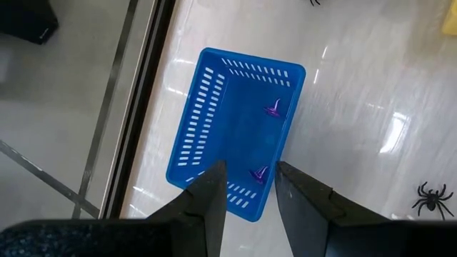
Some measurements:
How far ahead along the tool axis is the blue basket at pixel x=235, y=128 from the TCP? 17.5 cm
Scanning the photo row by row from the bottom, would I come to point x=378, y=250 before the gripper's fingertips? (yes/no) yes
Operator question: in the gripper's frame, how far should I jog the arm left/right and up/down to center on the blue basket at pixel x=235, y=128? left by 0.4 cm; down by 4.0 cm
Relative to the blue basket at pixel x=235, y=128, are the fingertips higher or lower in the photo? lower
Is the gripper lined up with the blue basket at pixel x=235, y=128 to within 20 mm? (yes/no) no
